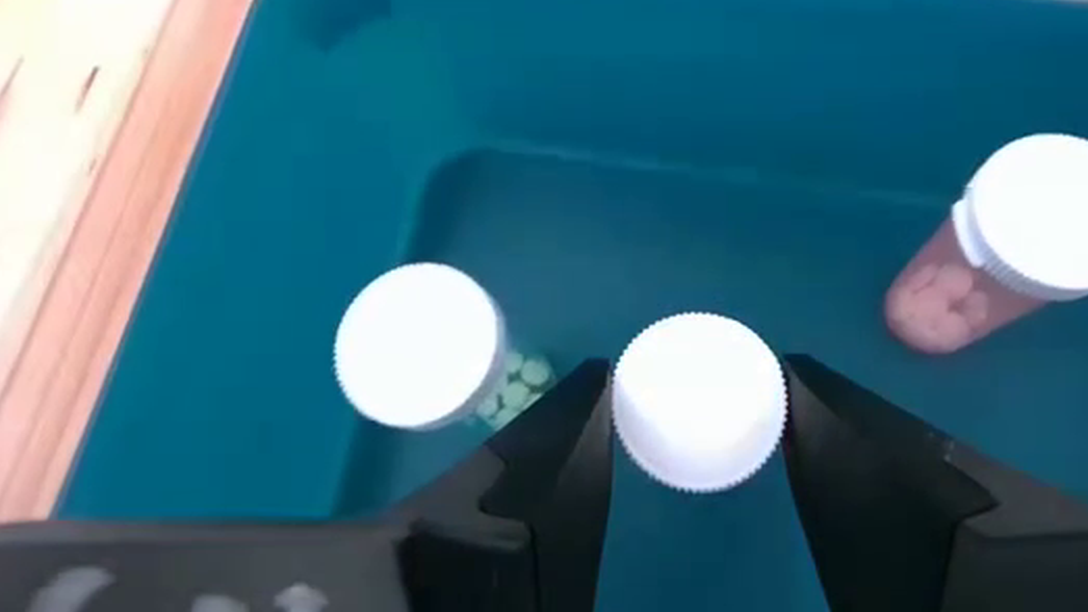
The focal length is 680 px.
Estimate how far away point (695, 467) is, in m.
0.090
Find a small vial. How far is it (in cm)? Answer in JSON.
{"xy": [1043, 238], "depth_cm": 10.1}
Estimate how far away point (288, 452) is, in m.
0.142
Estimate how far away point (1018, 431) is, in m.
0.152
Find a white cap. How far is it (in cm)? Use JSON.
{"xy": [700, 384], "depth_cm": 9.2}
